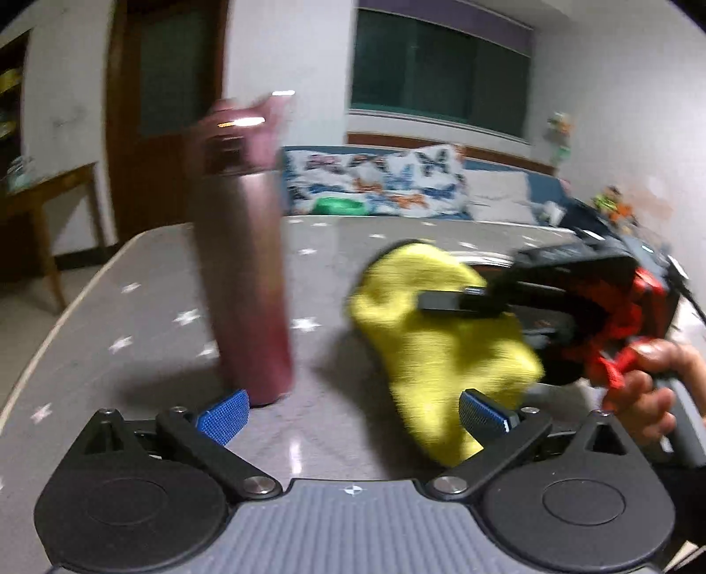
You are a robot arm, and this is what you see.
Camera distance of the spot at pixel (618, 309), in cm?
16.6 centimeters or so.

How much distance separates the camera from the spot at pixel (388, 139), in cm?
Maybe 246.0 centimeters.

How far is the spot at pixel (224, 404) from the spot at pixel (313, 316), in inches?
roughly 8.6 inches

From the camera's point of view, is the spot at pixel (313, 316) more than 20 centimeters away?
Yes.

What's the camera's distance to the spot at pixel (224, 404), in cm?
Its depth is about 11.3 centimeters.

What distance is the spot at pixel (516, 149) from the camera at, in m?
Roughly 3.034 meters.

